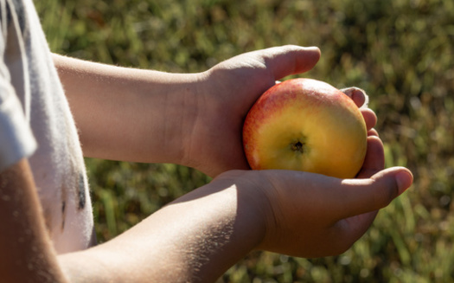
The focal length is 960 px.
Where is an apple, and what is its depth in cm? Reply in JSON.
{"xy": [305, 130], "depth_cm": 58.4}
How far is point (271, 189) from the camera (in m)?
0.531
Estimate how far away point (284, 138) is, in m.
0.592
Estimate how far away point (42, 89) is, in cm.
45.4
